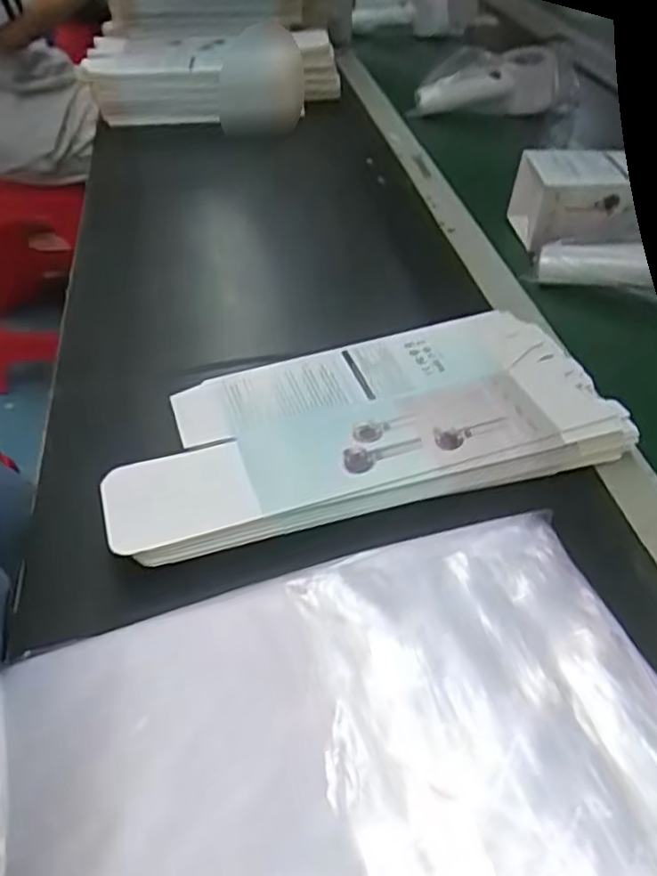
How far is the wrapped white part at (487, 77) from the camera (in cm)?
77.2
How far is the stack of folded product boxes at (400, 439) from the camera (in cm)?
38.5
